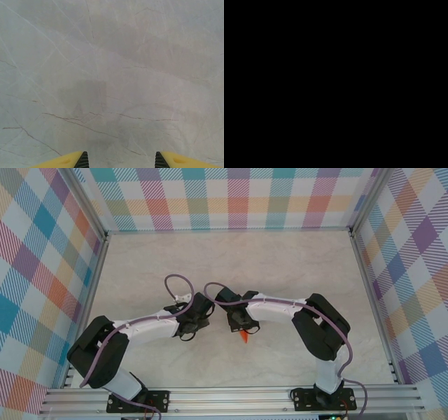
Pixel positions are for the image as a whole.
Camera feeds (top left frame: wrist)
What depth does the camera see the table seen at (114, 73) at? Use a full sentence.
In this image, the depth of the table seen at (114, 73) is roughly 12.1 centimetres.
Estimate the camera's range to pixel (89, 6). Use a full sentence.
The camera's distance to pixel (89, 6) comes out to 12.2 centimetres.
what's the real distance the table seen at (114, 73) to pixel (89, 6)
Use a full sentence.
As the crow flies, the table seen at (114, 73) to pixel (89, 6) is 4.7 centimetres.
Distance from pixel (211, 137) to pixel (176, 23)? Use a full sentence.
The distance from pixel (176, 23) to pixel (211, 137) is 8.8 centimetres.
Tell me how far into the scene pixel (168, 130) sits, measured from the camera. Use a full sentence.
From the viewpoint of this photo, pixel (168, 130) is 12.4 centimetres away.
